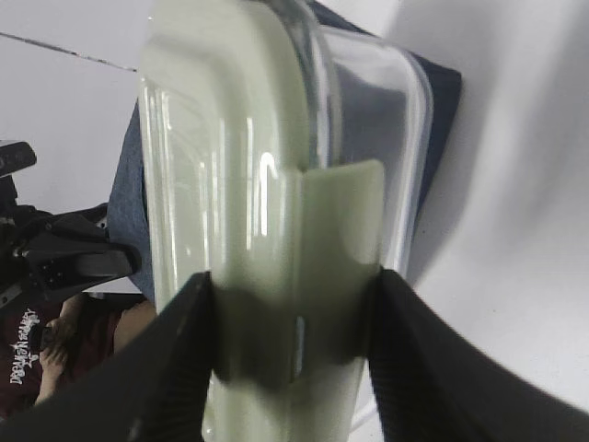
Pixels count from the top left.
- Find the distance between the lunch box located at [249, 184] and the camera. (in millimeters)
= 97
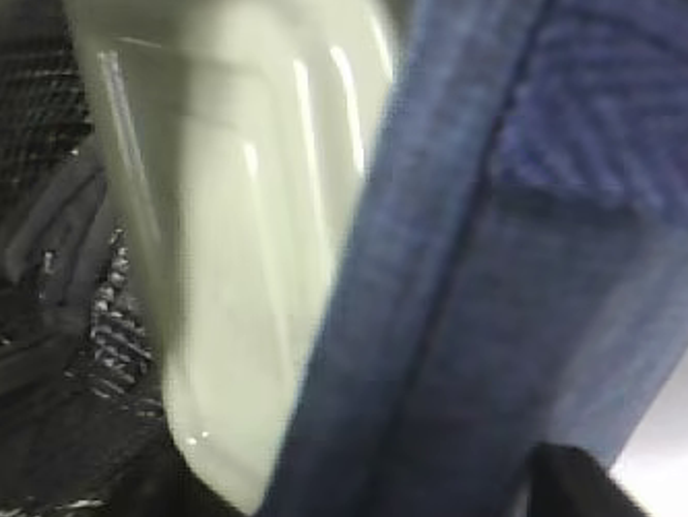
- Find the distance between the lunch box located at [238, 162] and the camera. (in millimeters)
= 168
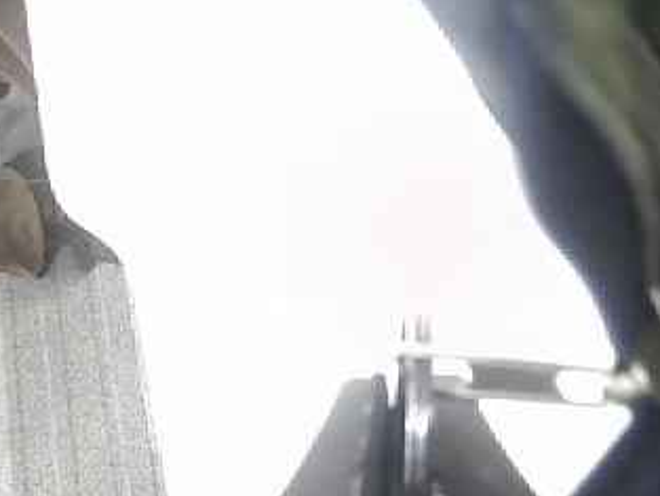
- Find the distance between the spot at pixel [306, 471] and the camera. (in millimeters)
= 94
